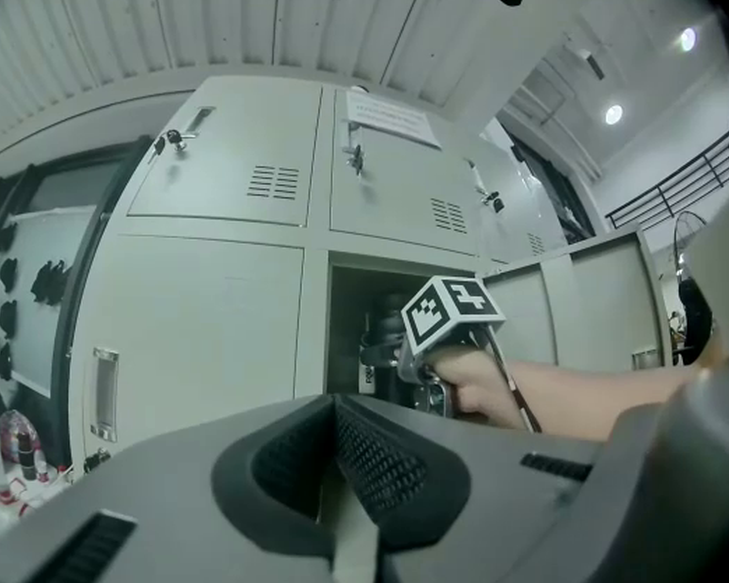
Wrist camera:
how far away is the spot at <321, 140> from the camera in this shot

32.8 centimetres

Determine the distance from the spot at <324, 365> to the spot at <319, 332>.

3.9 centimetres

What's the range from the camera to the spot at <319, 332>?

23.3 centimetres

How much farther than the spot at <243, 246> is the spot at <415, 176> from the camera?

14.4 centimetres

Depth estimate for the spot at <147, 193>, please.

19.8 centimetres

